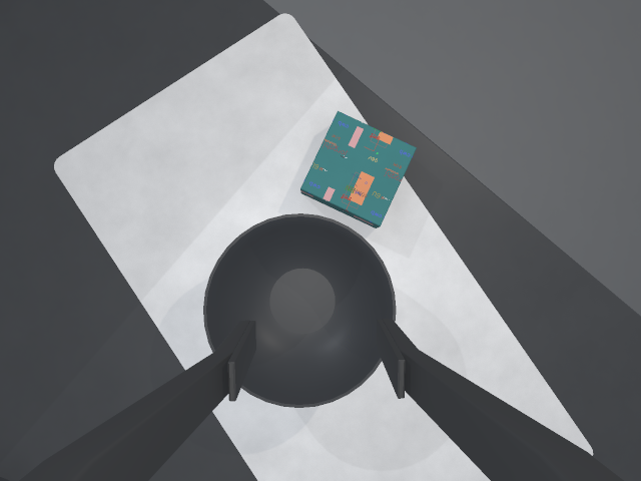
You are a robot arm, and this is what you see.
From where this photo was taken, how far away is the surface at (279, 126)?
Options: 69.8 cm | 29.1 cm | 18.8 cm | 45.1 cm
45.1 cm
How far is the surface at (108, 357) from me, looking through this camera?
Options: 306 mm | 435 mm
435 mm
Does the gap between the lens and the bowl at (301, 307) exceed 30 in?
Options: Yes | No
No
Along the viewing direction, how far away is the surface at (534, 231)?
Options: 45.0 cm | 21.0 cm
45.0 cm
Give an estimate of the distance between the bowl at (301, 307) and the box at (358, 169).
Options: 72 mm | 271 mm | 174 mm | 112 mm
174 mm
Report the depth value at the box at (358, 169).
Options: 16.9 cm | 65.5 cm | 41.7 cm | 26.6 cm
41.7 cm
